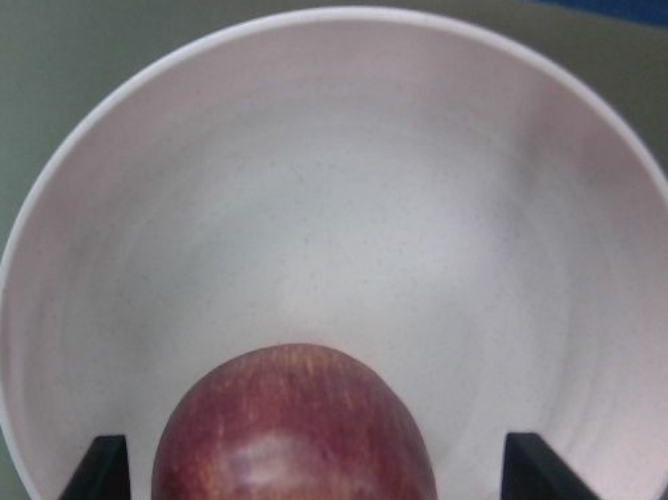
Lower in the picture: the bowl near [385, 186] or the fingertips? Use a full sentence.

The fingertips are lower in the picture.

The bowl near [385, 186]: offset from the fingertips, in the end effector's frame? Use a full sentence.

The fingertips will meet the bowl near [385, 186] after a gripper-frame move of 2.1 cm to the right, 6.7 cm up and 3.4 cm forward.

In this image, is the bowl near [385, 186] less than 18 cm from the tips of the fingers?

Yes

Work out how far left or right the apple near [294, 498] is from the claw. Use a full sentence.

Centering the tool tip on the apple near [294, 498] calls for a sideways translation of 0.5 cm to the left.

